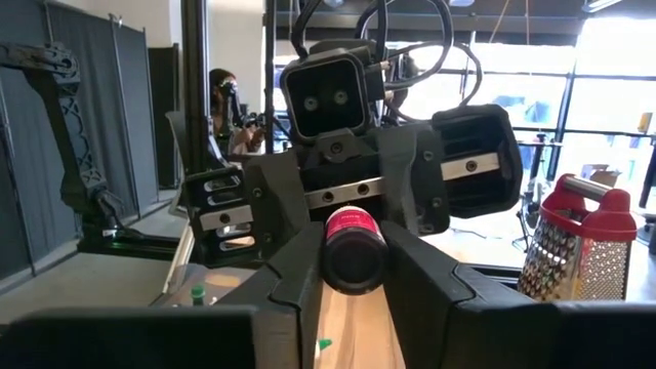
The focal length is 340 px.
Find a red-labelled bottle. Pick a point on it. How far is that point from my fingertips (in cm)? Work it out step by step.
Where the fingertips would meet: at (358, 238), depth: about 10.9 cm
Red-labelled bottle: at (354, 251), depth: about 8.8 cm
Ahead = object depth - fingertip depth = 8.8 - 10.9 = -2.1 cm
Right of the fingertips: about -0.3 cm
Down from the fingertips: about 0.0 cm
Total distance = sqrt(ahead^2 + right^2 + down^2) = sqrt((-2.1)^2 + (-0.3)^2 + 0.0^2) = 2.1 cm
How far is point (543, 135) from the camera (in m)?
3.851
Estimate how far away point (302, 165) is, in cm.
19.3
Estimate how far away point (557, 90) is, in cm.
376.8
